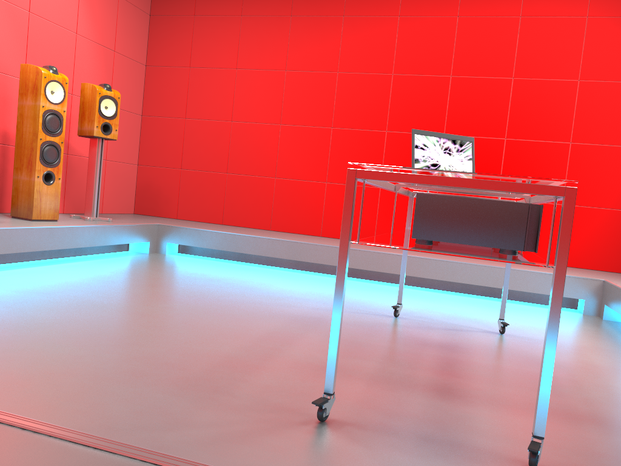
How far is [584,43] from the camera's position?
4293 millimetres

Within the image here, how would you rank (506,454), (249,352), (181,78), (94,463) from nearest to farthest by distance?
(94,463), (506,454), (249,352), (181,78)

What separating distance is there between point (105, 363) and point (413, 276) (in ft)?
9.28

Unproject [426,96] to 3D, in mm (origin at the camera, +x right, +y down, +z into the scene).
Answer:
(999, -1178, 4652)

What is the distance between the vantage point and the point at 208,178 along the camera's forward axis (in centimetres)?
526

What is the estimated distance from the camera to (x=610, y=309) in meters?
3.49

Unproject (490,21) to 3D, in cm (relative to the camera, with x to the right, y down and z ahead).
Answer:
(150, -176, 448)

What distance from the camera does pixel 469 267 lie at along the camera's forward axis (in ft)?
12.6

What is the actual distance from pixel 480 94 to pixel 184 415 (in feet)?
13.0

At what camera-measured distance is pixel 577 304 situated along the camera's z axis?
12.5 feet

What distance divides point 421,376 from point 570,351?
1.03 metres

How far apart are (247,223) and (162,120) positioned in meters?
1.37

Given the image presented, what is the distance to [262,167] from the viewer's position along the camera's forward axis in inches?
201

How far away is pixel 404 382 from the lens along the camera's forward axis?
1.82 metres

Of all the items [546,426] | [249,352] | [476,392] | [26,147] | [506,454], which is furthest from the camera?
[26,147]

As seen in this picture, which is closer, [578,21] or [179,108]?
[578,21]

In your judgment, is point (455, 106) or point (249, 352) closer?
point (249, 352)

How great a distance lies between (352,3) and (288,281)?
267 centimetres

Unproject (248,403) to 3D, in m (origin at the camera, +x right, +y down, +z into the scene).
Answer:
(-0.17, 0.48, 1.50)

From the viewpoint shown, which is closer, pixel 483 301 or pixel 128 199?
pixel 483 301

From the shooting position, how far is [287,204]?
5.04 m

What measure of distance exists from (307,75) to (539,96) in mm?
2009

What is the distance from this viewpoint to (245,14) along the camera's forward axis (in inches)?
201
